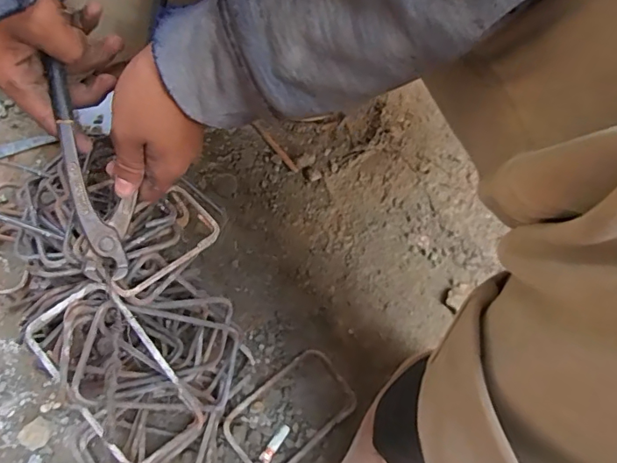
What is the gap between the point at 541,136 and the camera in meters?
0.184

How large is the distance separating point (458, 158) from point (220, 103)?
16.38 inches

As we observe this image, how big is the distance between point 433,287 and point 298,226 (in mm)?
161

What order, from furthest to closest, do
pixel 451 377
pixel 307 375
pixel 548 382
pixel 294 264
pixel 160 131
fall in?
pixel 294 264 > pixel 307 375 > pixel 160 131 > pixel 451 377 > pixel 548 382

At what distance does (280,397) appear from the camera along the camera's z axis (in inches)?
18.59

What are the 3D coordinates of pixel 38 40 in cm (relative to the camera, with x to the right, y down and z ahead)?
(-16.7, -11.8, 28.1)

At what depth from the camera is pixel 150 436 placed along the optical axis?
452 mm

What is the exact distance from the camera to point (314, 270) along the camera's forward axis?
1.813ft

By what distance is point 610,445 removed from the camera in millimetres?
173

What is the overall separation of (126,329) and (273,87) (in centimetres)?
20.9

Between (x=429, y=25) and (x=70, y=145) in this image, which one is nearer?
(x=429, y=25)

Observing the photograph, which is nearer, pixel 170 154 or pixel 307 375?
pixel 170 154

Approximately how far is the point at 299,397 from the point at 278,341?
0.057 meters

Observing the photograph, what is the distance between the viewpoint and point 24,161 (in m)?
0.551

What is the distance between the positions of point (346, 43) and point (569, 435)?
17.6 cm

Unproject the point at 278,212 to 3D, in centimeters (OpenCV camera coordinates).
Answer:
(-3.8, -2.3, 58.1)

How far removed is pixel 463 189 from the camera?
0.610 metres

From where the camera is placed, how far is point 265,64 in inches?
9.87

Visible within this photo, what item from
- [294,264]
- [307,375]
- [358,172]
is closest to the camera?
[307,375]

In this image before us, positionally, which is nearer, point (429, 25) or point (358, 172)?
point (429, 25)

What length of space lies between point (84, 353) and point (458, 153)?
0.490m

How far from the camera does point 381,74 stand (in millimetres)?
225

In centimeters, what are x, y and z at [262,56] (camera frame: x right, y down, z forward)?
(-2.4, -9.0, 24.9)
